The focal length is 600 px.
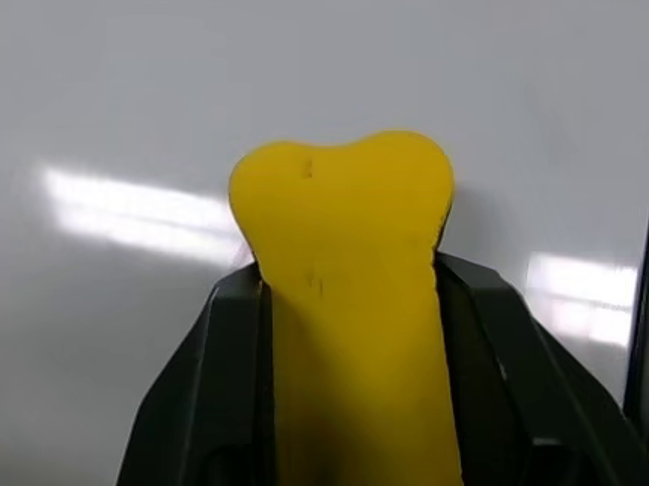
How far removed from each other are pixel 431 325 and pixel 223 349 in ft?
0.10

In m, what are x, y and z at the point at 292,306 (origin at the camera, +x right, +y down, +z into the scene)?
(-0.005, 0.010, 0.091)

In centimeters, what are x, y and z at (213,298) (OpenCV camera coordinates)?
(-1.6, 0.8, 8.8)

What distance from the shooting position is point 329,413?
0.09m

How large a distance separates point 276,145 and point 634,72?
75 mm

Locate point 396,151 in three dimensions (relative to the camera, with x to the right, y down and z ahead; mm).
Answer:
(12, -15, 99)

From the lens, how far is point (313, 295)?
91 millimetres

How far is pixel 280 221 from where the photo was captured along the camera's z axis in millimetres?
95

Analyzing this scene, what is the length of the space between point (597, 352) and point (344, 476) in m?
0.06

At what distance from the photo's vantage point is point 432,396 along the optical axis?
8.6 centimetres

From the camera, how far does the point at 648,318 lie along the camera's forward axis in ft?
0.36

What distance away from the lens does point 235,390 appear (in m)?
0.07

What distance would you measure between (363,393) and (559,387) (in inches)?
1.08

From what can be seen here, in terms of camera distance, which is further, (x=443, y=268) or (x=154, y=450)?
(x=443, y=268)

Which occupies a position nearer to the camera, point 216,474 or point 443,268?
point 216,474

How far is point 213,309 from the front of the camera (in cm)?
8.4

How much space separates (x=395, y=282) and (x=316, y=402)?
2.1 cm

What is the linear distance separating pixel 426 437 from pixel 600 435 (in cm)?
2.5

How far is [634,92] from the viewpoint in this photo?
11.9 cm

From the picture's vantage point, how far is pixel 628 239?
0.373 ft
